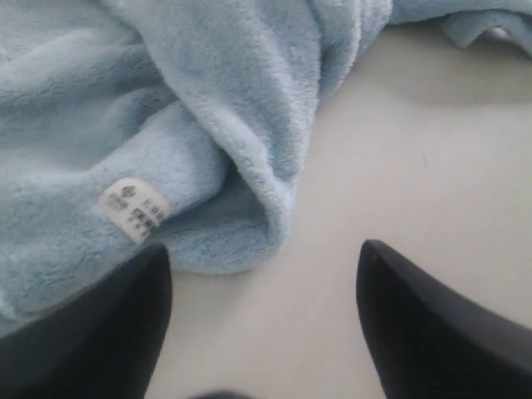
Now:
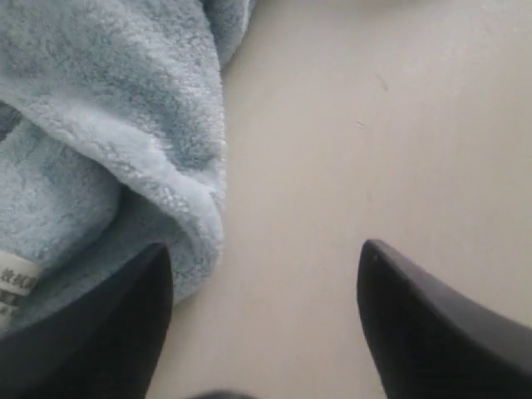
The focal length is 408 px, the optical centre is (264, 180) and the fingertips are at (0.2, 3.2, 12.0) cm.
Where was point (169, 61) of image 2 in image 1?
[291, 97]
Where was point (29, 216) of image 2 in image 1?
[175, 174]
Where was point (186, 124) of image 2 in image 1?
[287, 144]
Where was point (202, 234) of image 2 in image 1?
[280, 225]
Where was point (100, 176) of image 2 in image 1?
[219, 162]
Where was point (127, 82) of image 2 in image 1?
[257, 102]
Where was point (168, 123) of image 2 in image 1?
[275, 140]
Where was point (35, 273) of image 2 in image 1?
[167, 215]
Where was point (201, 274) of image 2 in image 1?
[268, 254]
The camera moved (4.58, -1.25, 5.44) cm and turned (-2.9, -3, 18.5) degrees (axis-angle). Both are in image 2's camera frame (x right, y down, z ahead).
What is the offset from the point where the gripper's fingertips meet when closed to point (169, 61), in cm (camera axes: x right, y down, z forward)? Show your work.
In image 1: (291, 97)
Lens distortion: small
Without the rotation = (291, 97) rotated by (2.9, 3, -18.5) degrees = (281, 67)
Disparity in x = 281 - 169 = 112 px
Pixels from centre = 281 - 264 = 17 px
Depth = (focal length × move right - pixels from centre × move ahead) / disparity = (408 × 4.58 - 17 × 5.44) / 112 = (1868.64 - 92.48) / 112 = 1776.16 / 112 = 15.9 cm
Right of the camera = (x - centre x) × depth / focal length = (169 - 264) × 15.9 / 408 = -3.7 cm
Down from the camera = (y - centre y) × depth / focal length = (61 - 180) × 15.9 / 408 = -4.6 cm
From the fingertips = (right, down, depth) - fingertips = (-3.7, -4.6, 15.9) - (0.2, 3.2, 12.0) = (-3.9, -7.8, 3.9) cm
Between the fingers? no
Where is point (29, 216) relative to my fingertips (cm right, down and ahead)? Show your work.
In image 1: (175, 174)
Lens distortion: small
Without the rotation = (175, 174) rotated by (2.9, 3, -18.5) degrees = (196, 179)
Disparity in x = 196 - 29 = 167 px
Pixels from centre = 196 - 264 = -68 px
Depth = (focal length × move right - pixels from centre × move ahead) / disparity = (408 × 4.58 - (-68) × 5.44) / 167 = (1868.64 - (-369.92)) / 167 = 2238.56 / 167 = 13.4 cm
Right of the camera = (x - centre x) × depth / focal length = (29 - 264) × 13.4 / 408 = -7.7 cm
Down from the camera = (y - centre y) × depth / focal length = (216 - 180) × 13.4 / 408 = 1.2 cm
From the fingertips = (right, down, depth) - fingertips = (-7.7, 1.2, 13.4) - (0.2, 3.2, 12.0) = (-7.9, -2.0, 1.4) cm
Between the fingers? no
